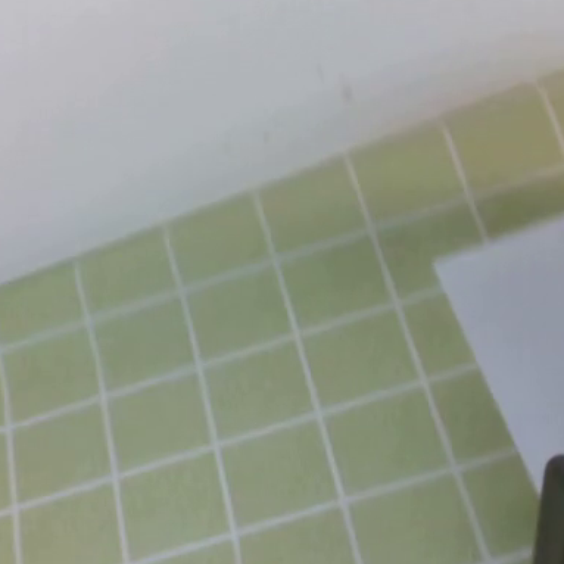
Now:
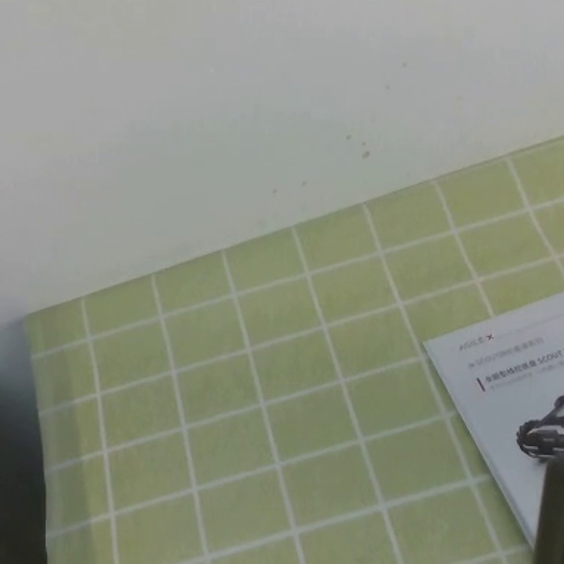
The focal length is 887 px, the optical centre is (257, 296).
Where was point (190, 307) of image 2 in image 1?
[125, 307]
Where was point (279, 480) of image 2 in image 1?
[236, 555]
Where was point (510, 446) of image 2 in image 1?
hidden
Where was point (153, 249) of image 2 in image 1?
[74, 234]
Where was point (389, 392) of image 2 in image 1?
[381, 429]
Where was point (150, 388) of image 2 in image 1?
[74, 420]
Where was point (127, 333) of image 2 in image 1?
[45, 344]
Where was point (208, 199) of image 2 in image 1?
[138, 170]
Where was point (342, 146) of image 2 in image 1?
[314, 93]
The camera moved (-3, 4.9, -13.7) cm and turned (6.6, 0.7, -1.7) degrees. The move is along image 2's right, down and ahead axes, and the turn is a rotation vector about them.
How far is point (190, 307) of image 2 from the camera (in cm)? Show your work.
In image 1: (125, 307)
Lens distortion: small
Without the rotation = (125, 307) rotated by (-6.6, -0.7, 1.7) degrees = (111, 406)
Shift in y = 406 − 307 = 99 px
Pixels from centre = 406 − 296 = 110 px
Depth = (focal length × move down − pixels from centre × move ahead) ÷ shift = (887 × 4.9 − 110 × (-13.7)) ÷ 99 = (4346.3 − (-1507)) ÷ 99 = 5853.3 ÷ 99 = 59.1 cm
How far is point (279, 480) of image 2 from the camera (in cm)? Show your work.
In image 1: (236, 555)
Lens distortion: small
Without the rotation = (236, 555) rotated by (-6.6, -0.7, 1.7) degrees = (214, 669)
Shift in y = 669 − 480 = 189 px
Pixels from centre = 669 − 296 = 373 px
Depth = (focal length × move down − pixels from centre × move ahead) ÷ shift = (887 × 4.9 − 373 × (-13.7)) ÷ 189 = (4346.3 − (-5110.1)) ÷ 189 = 9456.4 ÷ 189 = 50.0 cm
